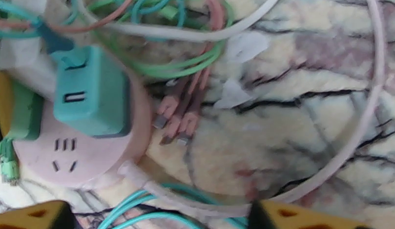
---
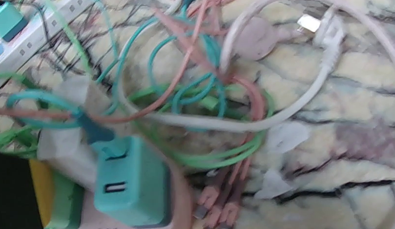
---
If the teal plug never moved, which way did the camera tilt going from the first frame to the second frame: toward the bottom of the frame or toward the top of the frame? toward the top of the frame
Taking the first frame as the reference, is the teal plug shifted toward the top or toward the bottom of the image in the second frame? toward the bottom
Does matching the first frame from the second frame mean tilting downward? yes
